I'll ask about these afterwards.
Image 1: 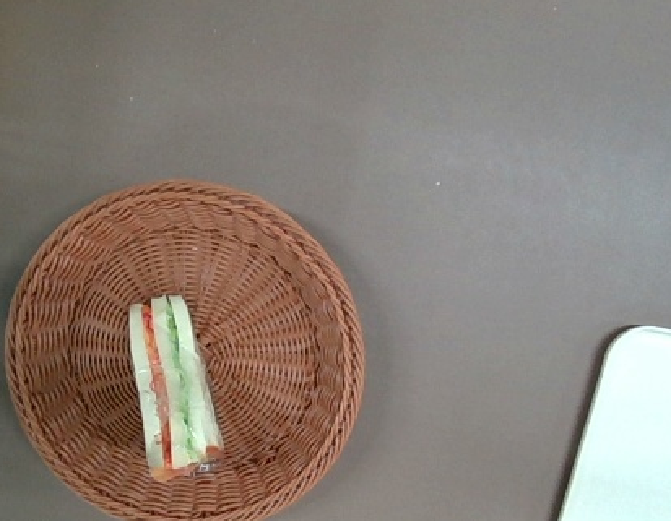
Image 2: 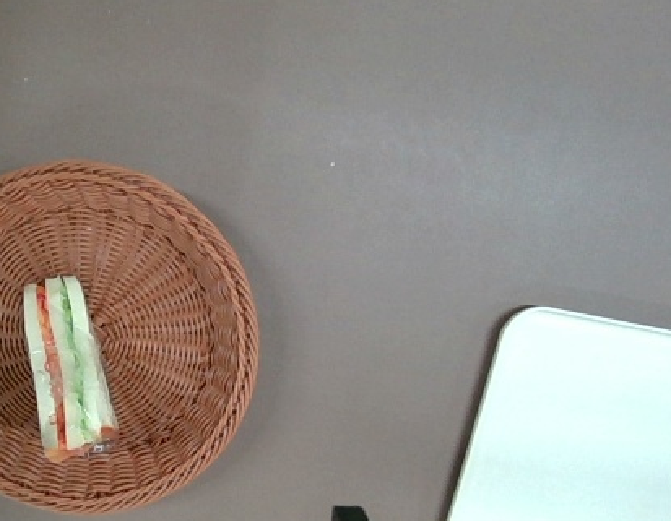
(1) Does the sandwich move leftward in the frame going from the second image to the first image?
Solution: No.
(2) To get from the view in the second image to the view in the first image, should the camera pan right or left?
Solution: Left.
